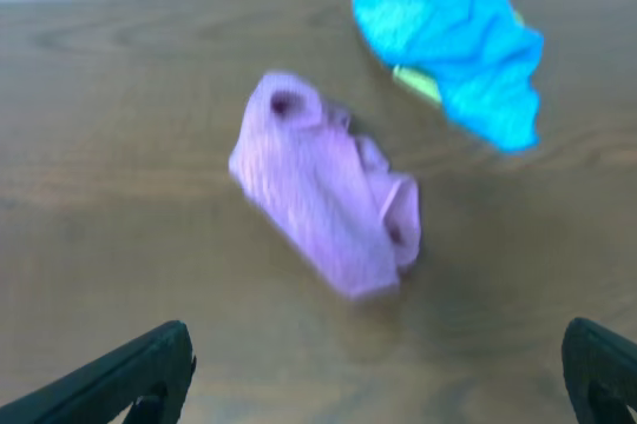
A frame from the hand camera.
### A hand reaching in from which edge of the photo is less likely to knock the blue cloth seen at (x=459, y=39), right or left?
left

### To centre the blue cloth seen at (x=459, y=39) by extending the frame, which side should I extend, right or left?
right

